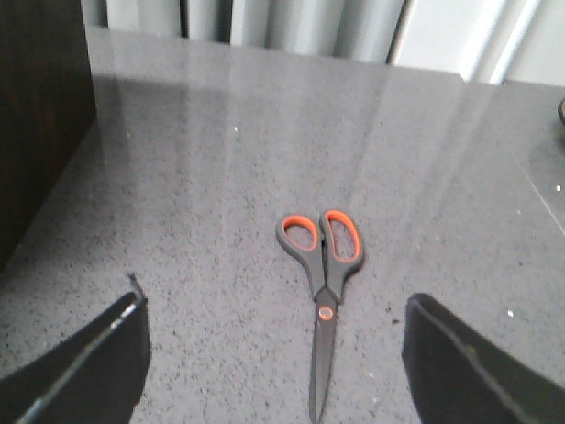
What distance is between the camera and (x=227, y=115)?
1.781ft

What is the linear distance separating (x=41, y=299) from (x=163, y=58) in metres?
0.41

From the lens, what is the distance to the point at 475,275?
15.72 inches

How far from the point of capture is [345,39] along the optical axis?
719 mm

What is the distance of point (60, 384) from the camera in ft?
0.25

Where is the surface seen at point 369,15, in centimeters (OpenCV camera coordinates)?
(13.2, -29.9, 67.9)

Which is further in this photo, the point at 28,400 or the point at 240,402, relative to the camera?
the point at 240,402

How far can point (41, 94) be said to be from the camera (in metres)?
0.36

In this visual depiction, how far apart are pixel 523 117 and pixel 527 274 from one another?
0.32 m

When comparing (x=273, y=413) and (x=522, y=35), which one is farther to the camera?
(x=522, y=35)

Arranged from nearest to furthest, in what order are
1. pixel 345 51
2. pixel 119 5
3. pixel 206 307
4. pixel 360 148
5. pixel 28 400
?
1. pixel 28 400
2. pixel 206 307
3. pixel 360 148
4. pixel 119 5
5. pixel 345 51

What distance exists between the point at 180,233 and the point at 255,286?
0.08 meters

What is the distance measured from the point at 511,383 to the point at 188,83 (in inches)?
22.49

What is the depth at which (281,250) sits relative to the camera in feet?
1.29

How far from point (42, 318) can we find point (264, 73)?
17.49 inches

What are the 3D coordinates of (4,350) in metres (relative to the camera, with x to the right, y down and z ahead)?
(-0.180, 0.089, 0.295)

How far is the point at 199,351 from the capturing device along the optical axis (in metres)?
0.31

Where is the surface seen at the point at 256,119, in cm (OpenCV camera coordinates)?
(-3.2, -11.2, 54.3)

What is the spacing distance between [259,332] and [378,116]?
0.37 metres

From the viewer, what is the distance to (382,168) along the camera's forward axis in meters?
0.50

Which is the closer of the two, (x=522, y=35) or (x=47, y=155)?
(x=47, y=155)

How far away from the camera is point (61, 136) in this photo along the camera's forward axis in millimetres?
413

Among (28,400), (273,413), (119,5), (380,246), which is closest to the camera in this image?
(28,400)
